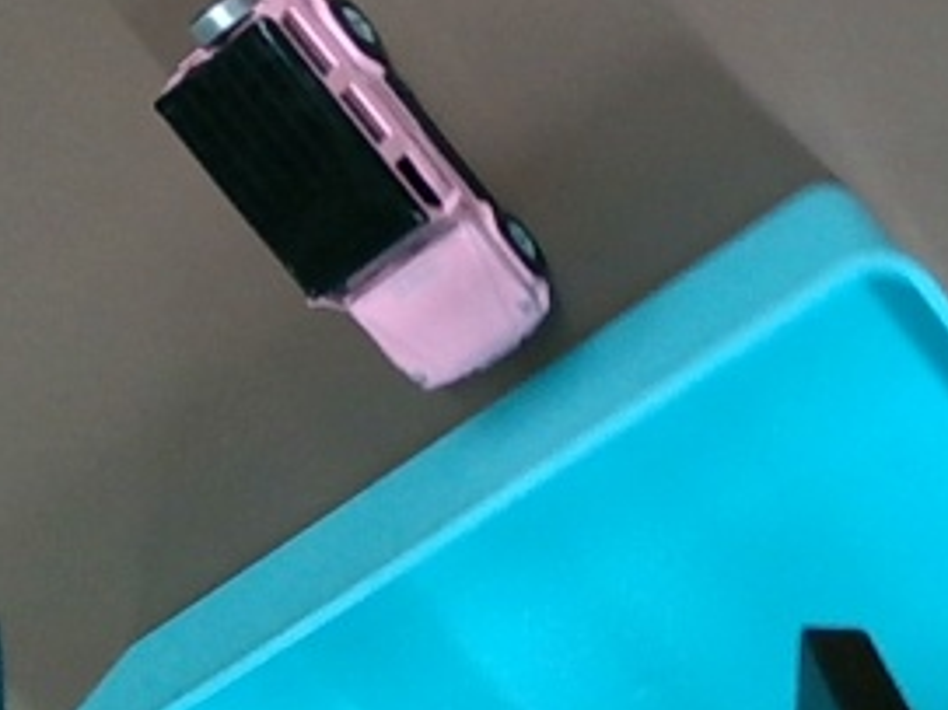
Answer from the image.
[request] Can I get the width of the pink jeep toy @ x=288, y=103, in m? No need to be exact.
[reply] 0.05 meters
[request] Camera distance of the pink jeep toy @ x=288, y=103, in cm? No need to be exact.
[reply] 36 centimeters
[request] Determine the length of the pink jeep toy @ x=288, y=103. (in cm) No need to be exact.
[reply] 13 centimeters
